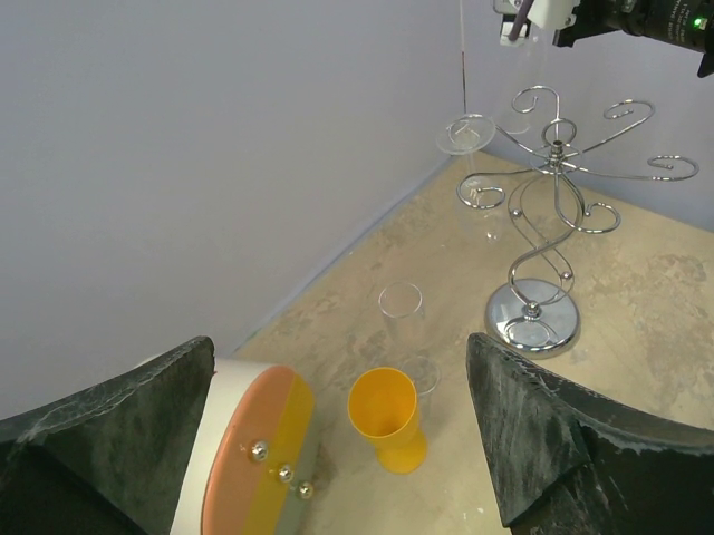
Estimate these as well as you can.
Query: Distance, please: fingertips to the orange cup. A rough figure will do.
Result: 44 centimetres
